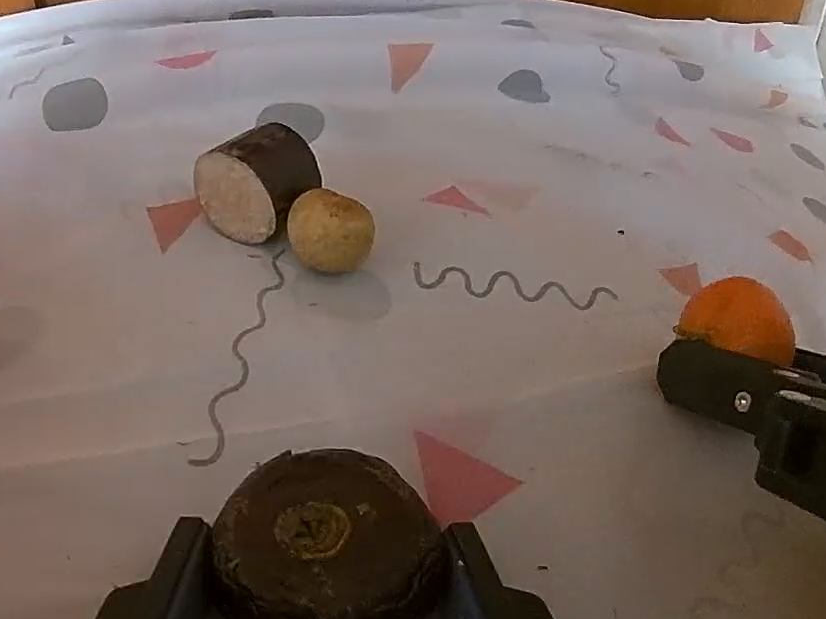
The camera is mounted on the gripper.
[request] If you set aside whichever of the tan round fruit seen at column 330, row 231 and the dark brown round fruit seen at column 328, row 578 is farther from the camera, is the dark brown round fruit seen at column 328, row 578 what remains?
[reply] Yes
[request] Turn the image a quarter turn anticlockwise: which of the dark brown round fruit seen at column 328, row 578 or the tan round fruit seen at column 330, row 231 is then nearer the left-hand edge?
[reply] The tan round fruit
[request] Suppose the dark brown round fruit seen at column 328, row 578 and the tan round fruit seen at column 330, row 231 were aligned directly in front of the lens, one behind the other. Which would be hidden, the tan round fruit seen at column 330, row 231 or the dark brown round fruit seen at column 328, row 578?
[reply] The tan round fruit
